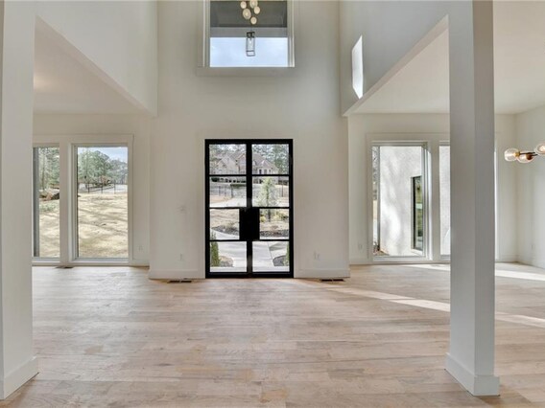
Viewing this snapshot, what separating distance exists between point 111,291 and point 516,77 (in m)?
6.43

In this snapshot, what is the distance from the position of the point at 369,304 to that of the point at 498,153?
4.77 metres

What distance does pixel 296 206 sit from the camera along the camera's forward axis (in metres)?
4.97

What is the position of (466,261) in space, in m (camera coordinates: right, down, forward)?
(1.30, 0.39, 2.04)

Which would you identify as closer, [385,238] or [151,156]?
[151,156]

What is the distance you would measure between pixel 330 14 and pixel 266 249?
405 cm

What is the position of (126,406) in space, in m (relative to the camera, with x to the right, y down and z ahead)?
(-0.92, 1.27, 1.86)

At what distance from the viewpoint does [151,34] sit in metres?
4.55

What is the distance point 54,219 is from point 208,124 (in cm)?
379

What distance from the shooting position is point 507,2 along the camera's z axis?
2660 millimetres

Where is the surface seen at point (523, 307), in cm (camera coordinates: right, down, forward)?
(295, 122, 358)

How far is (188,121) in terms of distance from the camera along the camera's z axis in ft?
16.1

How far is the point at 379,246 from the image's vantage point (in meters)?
6.11

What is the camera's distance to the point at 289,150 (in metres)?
5.05

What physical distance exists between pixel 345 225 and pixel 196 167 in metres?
2.66

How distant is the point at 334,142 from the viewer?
499cm

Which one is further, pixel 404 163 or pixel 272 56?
pixel 404 163

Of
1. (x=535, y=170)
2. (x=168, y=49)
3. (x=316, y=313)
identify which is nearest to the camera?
(x=316, y=313)

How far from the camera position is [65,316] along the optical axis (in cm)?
325

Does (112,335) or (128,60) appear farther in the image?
(128,60)

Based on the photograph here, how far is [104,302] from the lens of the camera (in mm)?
3732

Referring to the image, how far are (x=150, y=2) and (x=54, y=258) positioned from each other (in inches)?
196

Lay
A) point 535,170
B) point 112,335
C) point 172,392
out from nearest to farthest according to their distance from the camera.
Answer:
point 172,392, point 112,335, point 535,170
